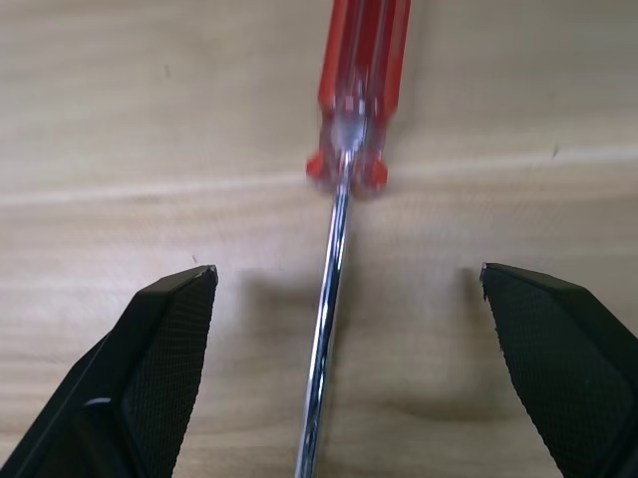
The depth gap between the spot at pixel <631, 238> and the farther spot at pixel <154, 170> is 21 mm.
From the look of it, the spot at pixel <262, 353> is 116 mm from the camera.
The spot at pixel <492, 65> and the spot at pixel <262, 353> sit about 111 mm from each other.
